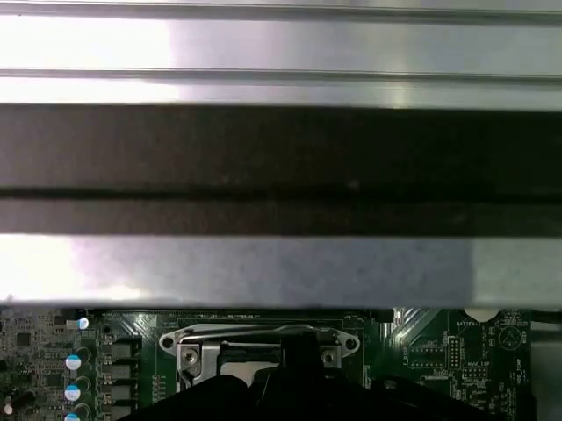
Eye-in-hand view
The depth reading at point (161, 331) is 17.8 cm.
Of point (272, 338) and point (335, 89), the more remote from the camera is point (335, 89).
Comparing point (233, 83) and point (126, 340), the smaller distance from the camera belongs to point (126, 340).
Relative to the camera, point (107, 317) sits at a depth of 17.8 cm.
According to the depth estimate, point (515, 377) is 18.1 cm from the camera.
